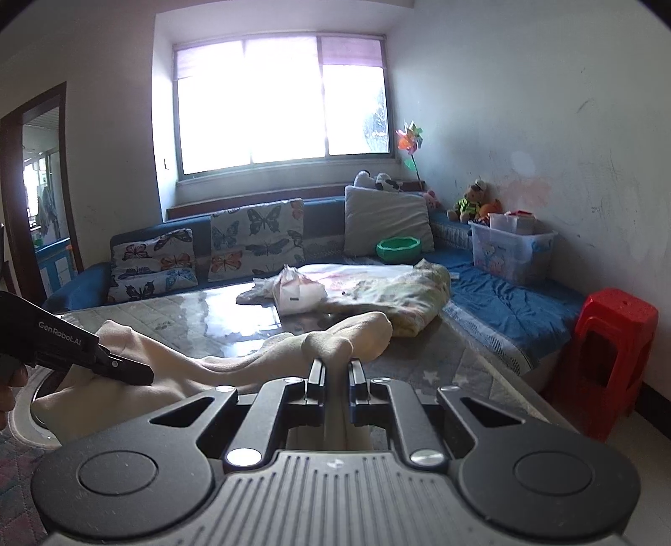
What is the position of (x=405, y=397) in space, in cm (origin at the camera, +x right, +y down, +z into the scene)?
(2.0, 3.0, 8.4)

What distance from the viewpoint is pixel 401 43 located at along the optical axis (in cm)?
211.4

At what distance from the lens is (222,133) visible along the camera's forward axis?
2443 mm

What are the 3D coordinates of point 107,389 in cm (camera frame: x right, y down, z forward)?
(-16.9, 7.3, 17.8)

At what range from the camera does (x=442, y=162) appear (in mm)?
2118

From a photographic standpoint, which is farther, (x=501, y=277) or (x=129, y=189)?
(x=129, y=189)

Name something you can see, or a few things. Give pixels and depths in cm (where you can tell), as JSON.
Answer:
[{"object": "blue sofa", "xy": [503, 294], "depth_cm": 120.9}, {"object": "red plastic stool", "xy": [604, 357]}]

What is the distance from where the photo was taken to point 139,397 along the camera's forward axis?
18.5 cm

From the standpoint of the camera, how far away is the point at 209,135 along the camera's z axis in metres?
2.42

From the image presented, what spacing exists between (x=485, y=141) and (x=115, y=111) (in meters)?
2.50

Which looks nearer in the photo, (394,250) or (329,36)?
(394,250)

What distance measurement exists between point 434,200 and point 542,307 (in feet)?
4.55

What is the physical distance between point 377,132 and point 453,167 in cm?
109.9

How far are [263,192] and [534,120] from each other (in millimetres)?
2062

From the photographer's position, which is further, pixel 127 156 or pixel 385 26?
pixel 385 26

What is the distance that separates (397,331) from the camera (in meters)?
0.44

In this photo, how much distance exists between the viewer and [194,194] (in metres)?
2.38

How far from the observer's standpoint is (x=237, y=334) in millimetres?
490
